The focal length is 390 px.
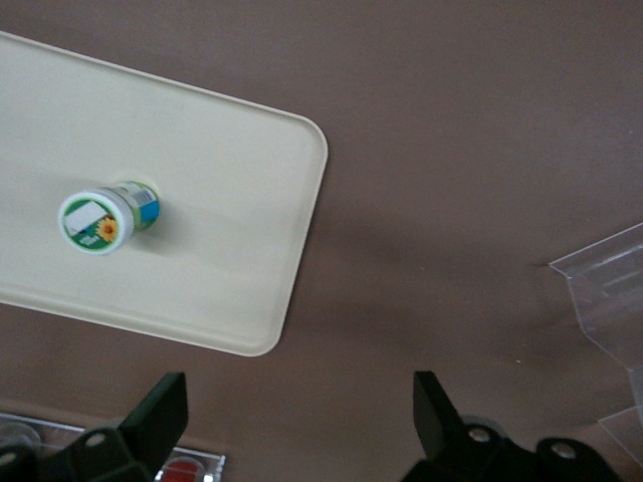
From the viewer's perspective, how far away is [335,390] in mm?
472

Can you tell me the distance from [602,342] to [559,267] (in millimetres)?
121

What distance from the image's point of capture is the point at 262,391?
469 mm

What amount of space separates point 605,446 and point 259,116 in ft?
1.97

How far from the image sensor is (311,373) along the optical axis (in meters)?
0.46

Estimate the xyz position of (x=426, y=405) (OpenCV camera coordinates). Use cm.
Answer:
(3.1, 5.0, 11.7)

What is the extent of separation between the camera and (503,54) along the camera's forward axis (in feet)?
1.22

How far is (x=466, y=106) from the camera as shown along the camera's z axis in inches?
15.17

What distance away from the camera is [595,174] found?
40.8cm

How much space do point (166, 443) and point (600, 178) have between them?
467mm

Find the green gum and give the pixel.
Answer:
(100, 218)

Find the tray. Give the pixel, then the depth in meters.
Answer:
(231, 202), 0.402 meters

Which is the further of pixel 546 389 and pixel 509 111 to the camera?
pixel 546 389

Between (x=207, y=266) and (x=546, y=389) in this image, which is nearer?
(x=207, y=266)

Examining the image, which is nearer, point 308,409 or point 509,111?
point 509,111

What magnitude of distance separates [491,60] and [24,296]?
54.9cm

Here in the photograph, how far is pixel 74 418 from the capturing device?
1.542 ft

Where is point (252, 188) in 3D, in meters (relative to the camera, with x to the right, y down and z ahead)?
(-0.076, -0.055, 0.399)

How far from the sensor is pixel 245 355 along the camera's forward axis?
17.57 inches
